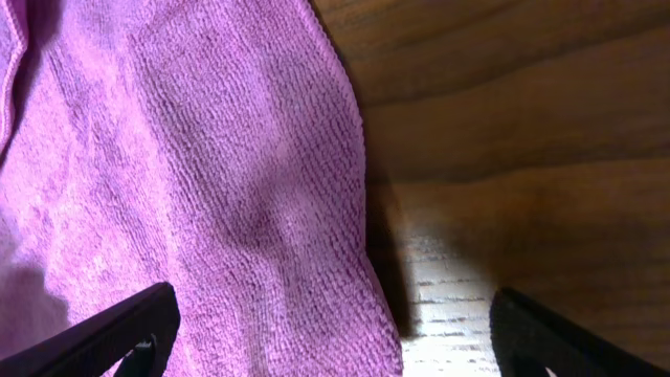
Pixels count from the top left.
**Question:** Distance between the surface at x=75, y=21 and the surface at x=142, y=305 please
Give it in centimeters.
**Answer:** The estimated distance from the surface at x=142, y=305 to the surface at x=75, y=21 is 16.5 cm.

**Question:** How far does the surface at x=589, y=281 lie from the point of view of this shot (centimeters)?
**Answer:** The distance between the camera and the surface at x=589, y=281 comes out to 8.6 cm.

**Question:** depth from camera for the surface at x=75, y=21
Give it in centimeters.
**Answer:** The camera sees the surface at x=75, y=21 at a depth of 17.0 cm.

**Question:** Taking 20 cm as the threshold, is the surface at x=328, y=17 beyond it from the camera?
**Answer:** Nope

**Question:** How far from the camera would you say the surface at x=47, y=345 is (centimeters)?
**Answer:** The camera is separated from the surface at x=47, y=345 by 6.4 cm.

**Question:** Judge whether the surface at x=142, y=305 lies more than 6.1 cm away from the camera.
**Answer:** Yep

